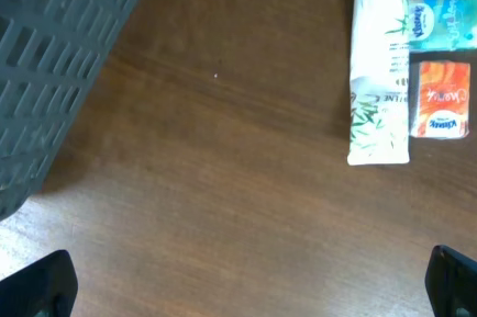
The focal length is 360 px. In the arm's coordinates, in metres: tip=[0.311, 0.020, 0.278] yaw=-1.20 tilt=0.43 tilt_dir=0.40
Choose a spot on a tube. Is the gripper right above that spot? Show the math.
Tube: at (380, 14)
Going straight down, the gripper lands at: (257, 166)
Offset right in the image ≈ 0.113 m
Offset up in the image ≈ 0.146 m
Image right, in the arm's axes = (cos(yaw), sin(yaw)) = (cos(-1.20), sin(-1.20)) = (0.362, -0.932)
Image up, in the arm's axes = (-sin(yaw), cos(yaw)) = (0.932, 0.362)
Move = offset right × image right + offset up × image up = 0.113 × (0.362, -0.932) + 0.146 × (0.932, 0.362) = (0.177, -0.052) m
Target = tip + move = (0.311, 0.020) + (0.177, -0.052) = (0.488, -0.032) m
Length of the move = √(0.177² + (-0.052)²) = 0.184 m
Lined up (within 0.02 m)? 0.184 ≥ 0.02, so no
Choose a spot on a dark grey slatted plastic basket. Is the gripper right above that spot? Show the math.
Dark grey slatted plastic basket: at (17, 9)
Going straight down, the gripper lands at: (257, 166)
Offset right in the image ≈ -0.135 m
Offset up in the image ≈ 0.104 m
Image right, in the arm's axes = (cos(yaw), sin(yaw)) = (cos(-1.20), sin(-1.20)) = (0.362, -0.932)
Image up, in the arm's axes = (-sin(yaw), cos(yaw)) = (0.932, 0.362)
Move = offset right × image right + offset up × image up = -0.135 × (0.362, -0.932) + 0.104 × (0.932, 0.362) = (0.048, 0.163) m
Target = tip + move = (0.311, 0.020) + (0.048, 0.163) = (0.359, 0.183) m
Length of the move = √(0.048² + 0.163²) = 0.170 m
Lined up (within 0.02 m)? 0.170 ≥ 0.02, so no
